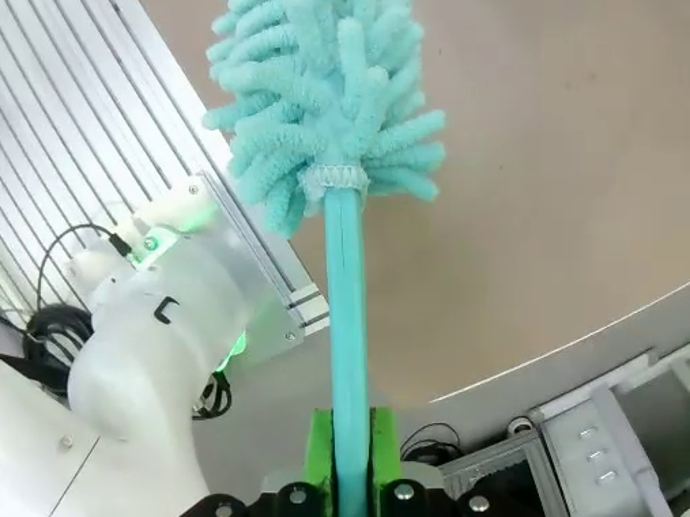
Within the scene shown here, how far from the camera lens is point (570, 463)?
4.122 ft

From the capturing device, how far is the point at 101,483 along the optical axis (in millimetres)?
256

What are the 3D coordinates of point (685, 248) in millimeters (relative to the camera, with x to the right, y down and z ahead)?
(328, -16, 393)

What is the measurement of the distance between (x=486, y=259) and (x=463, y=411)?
1189 mm

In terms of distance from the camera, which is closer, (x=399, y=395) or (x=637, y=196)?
(x=637, y=196)

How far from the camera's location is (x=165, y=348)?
0.382 metres

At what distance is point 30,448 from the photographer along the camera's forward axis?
24.0 cm

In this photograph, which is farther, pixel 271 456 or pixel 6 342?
pixel 271 456

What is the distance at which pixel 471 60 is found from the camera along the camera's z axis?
34.7 cm

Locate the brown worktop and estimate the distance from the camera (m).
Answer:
(595, 161), 0.370 m

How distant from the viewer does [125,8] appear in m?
0.460

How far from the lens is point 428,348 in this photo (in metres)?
0.444

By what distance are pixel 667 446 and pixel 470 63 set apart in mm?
1842

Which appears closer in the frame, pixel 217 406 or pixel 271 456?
pixel 217 406

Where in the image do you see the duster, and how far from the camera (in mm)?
(325, 79), 123 mm

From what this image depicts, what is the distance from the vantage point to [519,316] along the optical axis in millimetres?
427

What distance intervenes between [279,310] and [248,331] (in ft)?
0.169

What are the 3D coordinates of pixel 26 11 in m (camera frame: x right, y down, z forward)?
(-0.379, -0.310, 0.453)

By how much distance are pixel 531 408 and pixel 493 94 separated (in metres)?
1.347
